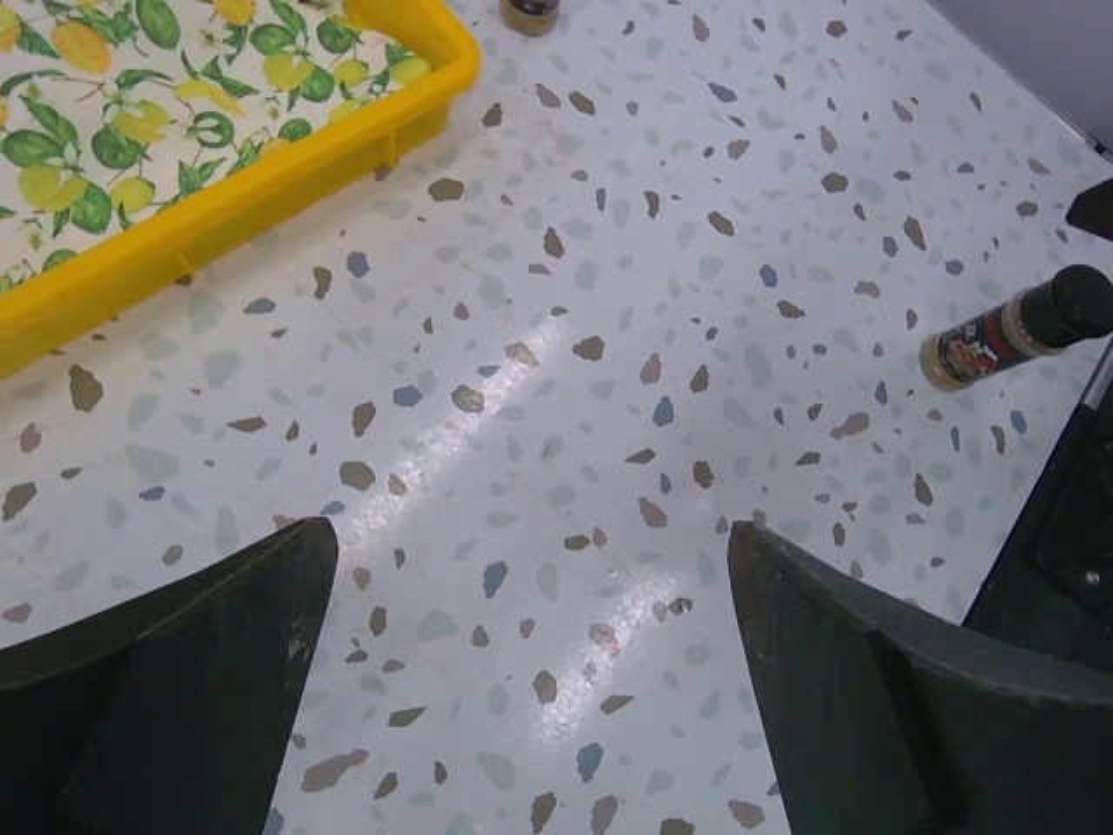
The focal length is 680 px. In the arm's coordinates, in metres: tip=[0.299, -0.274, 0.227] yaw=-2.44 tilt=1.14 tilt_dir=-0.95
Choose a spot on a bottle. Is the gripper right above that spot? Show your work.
Bottle: at (1065, 312)
Where the gripper would land: (471, 585)
Gap right in the image ≈ 0.293 m
Gap up in the image ≈ 0.135 m
Image right, in the arm's axes = (cos(yaw), sin(yaw)) = (cos(-2.44), sin(-2.44)) = (-0.764, -0.645)
Image up, in the arm's axes = (-sin(yaw), cos(yaw)) = (0.645, -0.764)
Move = gap right * image right + gap up * image up = 0.293 * (-0.764, -0.645) + 0.135 * (0.645, -0.764) = (-0.137, -0.292) m
Goal = tip + move = (0.299, -0.274) + (-0.137, -0.292) = (0.162, -0.566) m
Distance to move = sqrt((-0.137)^2 + (-0.292)^2) = 0.323 m
Lined up (within 0.02 m)? 0.323 >= 0.02, so no
